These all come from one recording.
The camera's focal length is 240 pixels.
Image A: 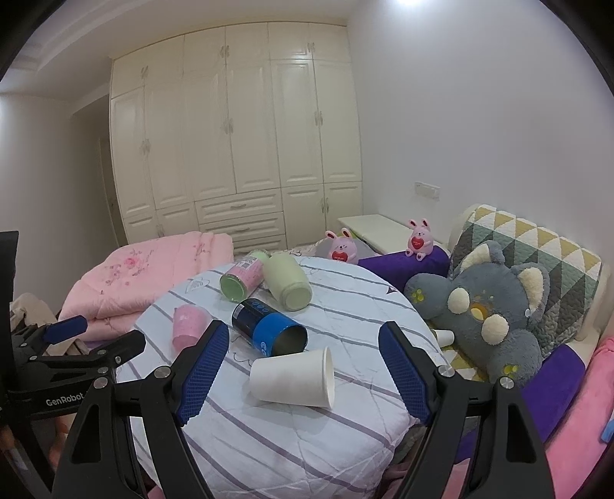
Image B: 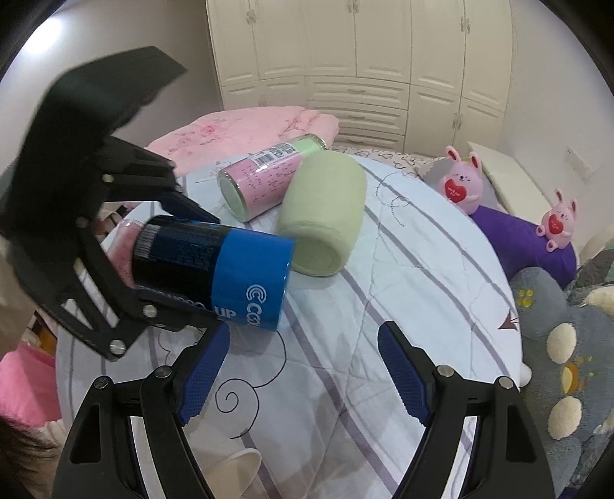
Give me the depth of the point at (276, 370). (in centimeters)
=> 15
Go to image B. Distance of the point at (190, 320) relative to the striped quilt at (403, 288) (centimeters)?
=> 16
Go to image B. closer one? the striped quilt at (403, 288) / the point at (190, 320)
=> point at (190, 320)
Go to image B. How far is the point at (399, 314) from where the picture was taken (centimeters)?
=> 17
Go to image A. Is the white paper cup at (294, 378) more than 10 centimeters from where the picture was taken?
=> yes
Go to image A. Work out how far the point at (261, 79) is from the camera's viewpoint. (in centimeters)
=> 157
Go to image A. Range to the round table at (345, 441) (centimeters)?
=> 19
